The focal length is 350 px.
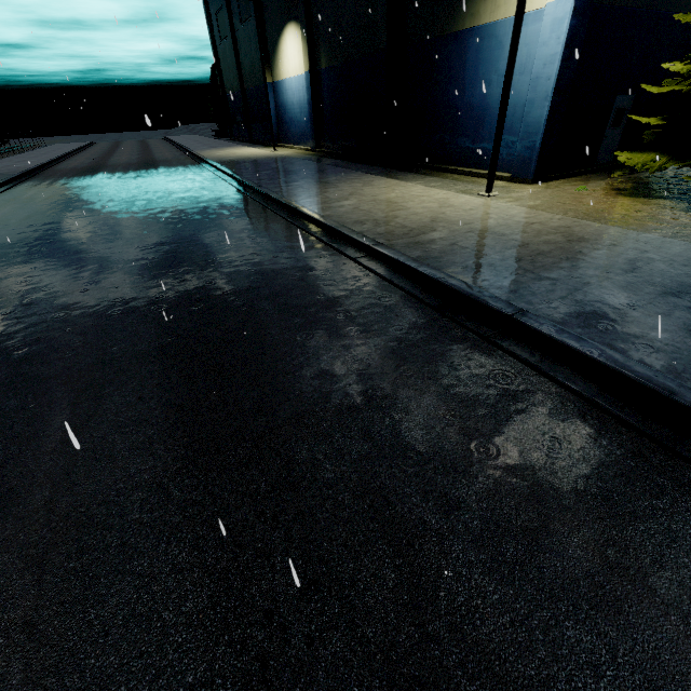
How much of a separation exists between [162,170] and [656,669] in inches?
1140

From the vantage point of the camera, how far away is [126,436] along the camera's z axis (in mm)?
3672

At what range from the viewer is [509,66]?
33.4ft

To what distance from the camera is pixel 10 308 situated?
21.1ft

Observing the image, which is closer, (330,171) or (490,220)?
(490,220)

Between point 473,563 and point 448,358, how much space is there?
2.51 m

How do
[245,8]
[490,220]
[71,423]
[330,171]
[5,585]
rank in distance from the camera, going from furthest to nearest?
1. [245,8]
2. [330,171]
3. [490,220]
4. [71,423]
5. [5,585]

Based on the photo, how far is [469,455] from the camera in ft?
10.8

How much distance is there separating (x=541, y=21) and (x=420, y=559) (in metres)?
16.8

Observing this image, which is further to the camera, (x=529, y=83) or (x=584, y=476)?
(x=529, y=83)

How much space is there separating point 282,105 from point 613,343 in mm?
37078

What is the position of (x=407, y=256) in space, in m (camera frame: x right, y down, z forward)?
(1.25, -1.79, 6.94)

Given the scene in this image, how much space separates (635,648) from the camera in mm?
2084

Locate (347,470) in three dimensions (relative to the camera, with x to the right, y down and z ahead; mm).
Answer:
(15, 1158, 3209)

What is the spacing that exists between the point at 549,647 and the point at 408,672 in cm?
87

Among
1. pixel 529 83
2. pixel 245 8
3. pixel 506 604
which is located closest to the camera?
pixel 506 604

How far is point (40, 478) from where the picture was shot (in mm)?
3279

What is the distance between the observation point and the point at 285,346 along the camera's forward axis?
4977 millimetres

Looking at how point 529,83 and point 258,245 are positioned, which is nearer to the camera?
point 258,245

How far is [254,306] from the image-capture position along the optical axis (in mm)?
6062

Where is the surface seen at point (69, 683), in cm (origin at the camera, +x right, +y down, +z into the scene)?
(-165, 202, 206)

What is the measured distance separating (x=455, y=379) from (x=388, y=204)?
27.0 feet

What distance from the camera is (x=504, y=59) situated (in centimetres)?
1320
